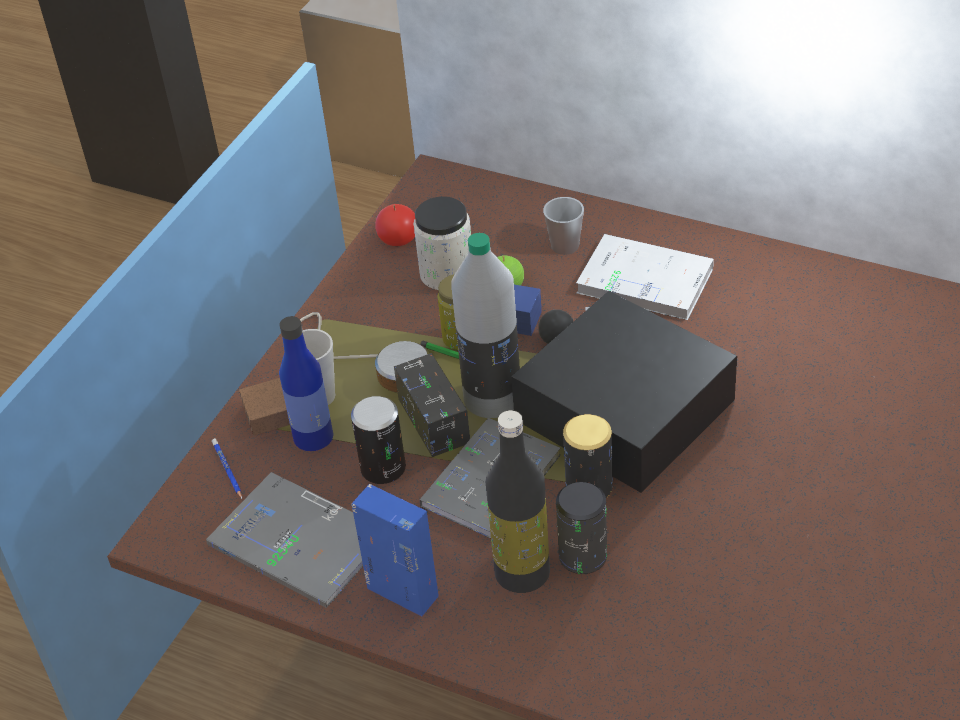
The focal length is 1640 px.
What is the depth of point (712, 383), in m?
2.33
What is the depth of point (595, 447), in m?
2.22
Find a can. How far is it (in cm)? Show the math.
Pixel: (582, 527)
Edge pixels: (557, 529), (606, 526)
Span in the image = √((606 − 557)² + (529 − 526)²) = 49 px
Real span ≈ 6.5 cm
Distance = focal length × real span / span in the image = 1640 × 6.5 / 49 = 217.6 cm
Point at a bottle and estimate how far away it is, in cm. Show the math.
Pixel: (485, 329)
Edge pixels: (456, 327), (516, 323)
Span in the image = √((516 − 456)² + (327 − 323)²) = 60 px
Real span ≈ 8.5 cm
Distance = focal length × real span / span in the image = 1640 × 8.5 / 60 = 232.3 cm
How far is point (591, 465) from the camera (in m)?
2.24
